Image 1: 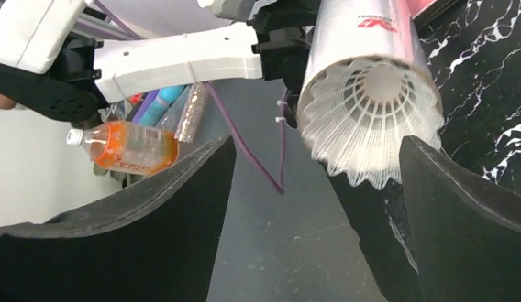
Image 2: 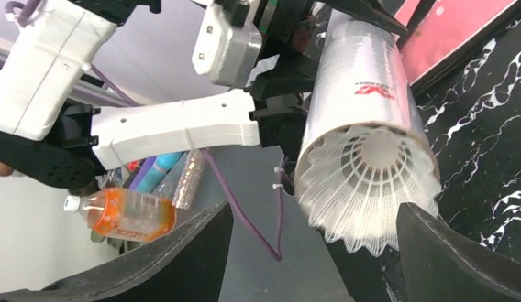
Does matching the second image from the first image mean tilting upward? Yes
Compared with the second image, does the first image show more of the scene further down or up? Down
